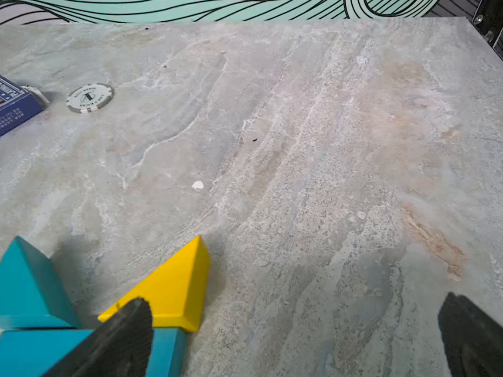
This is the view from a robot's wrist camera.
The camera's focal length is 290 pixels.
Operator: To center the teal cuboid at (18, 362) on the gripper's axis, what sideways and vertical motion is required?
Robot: 12.5 cm to the left, then 4.6 cm down
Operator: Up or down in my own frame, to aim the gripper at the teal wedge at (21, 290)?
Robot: Down
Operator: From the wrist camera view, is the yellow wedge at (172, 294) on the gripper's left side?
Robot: Yes
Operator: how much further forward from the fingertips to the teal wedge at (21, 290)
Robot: ~4.0 cm
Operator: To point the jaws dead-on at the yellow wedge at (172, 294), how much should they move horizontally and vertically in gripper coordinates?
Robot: 6.0 cm to the left, then 3.0 cm down
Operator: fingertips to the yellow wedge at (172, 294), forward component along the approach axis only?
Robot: ~4.2 cm
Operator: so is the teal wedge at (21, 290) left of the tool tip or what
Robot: Yes
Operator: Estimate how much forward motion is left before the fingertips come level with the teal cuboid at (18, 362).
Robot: ~1.9 cm
